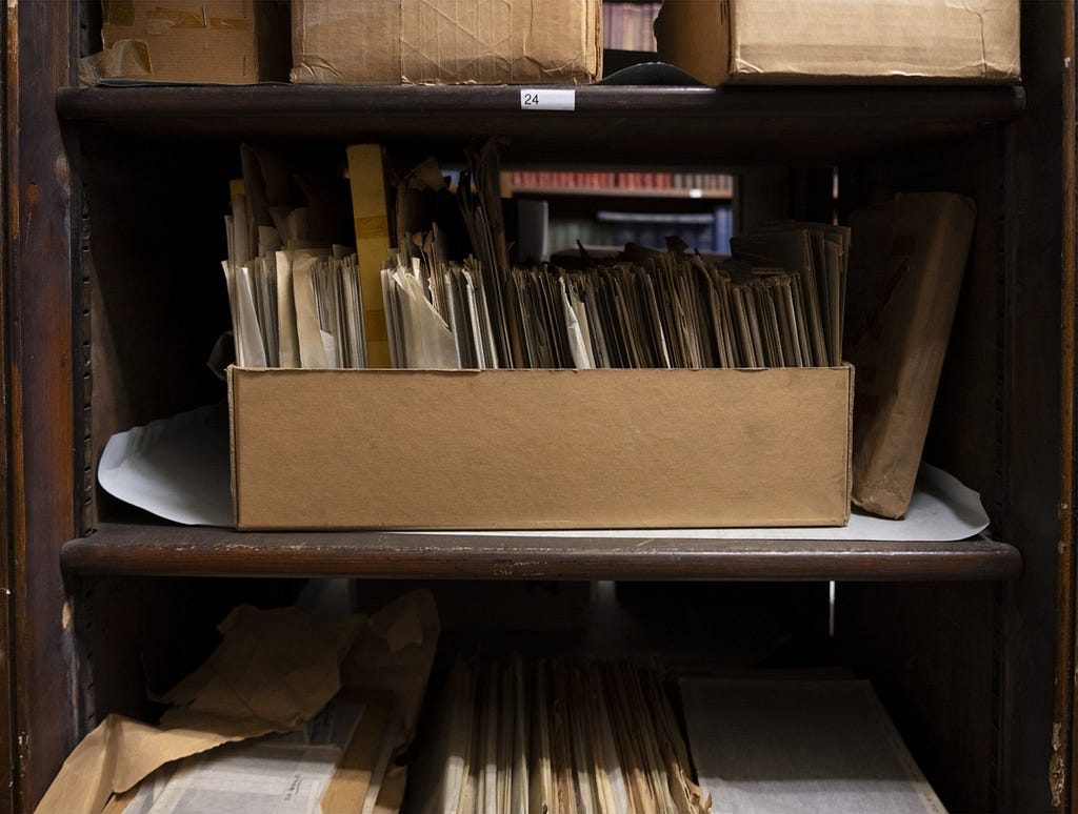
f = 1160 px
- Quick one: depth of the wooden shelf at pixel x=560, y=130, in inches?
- Its depth is about 45.7 inches.
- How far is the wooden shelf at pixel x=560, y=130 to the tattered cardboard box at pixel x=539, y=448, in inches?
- Roughly 12.7 inches in a straight line.
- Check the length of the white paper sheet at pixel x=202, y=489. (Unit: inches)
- I'd put the white paper sheet at pixel x=202, y=489 at 35.2 inches.
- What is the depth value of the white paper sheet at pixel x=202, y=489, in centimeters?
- 119.0 centimeters, roughly.
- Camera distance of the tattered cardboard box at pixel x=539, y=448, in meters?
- I'd say 1.095 meters.
